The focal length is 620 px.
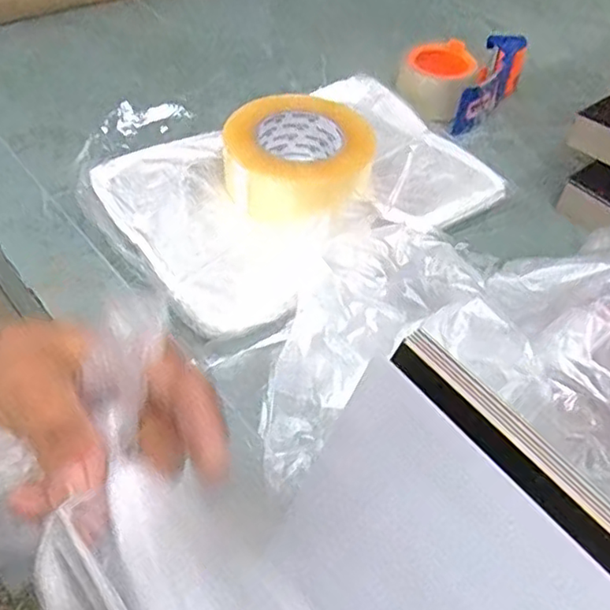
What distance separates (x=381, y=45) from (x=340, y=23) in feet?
0.25

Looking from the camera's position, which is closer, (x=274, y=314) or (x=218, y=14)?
(x=274, y=314)

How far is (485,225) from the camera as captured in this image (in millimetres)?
590

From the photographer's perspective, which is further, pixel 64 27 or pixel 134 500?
pixel 64 27

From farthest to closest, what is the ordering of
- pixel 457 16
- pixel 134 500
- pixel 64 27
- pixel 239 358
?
pixel 457 16, pixel 64 27, pixel 239 358, pixel 134 500

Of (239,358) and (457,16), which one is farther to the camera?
(457,16)

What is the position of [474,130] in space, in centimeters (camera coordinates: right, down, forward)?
(19.2, -19.7, 70.5)

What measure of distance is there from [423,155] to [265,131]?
0.522ft

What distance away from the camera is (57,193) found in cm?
58.8

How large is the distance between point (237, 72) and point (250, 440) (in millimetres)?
502

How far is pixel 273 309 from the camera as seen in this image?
0.48m

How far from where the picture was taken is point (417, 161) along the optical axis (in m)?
0.61

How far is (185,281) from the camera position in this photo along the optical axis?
1.614 feet

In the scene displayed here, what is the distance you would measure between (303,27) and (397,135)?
1.024 ft

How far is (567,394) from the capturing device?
361mm

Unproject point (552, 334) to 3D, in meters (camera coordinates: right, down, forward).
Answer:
(0.149, 0.018, 0.374)

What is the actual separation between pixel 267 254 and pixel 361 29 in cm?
52.9

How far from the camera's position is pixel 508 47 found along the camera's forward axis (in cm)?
75.2

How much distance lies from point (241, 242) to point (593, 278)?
0.879 feet

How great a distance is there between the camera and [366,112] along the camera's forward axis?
0.67 meters

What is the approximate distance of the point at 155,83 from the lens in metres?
0.72

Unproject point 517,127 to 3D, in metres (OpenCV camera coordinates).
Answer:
(0.246, -0.206, 0.723)

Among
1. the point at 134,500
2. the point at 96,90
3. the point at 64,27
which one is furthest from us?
the point at 64,27
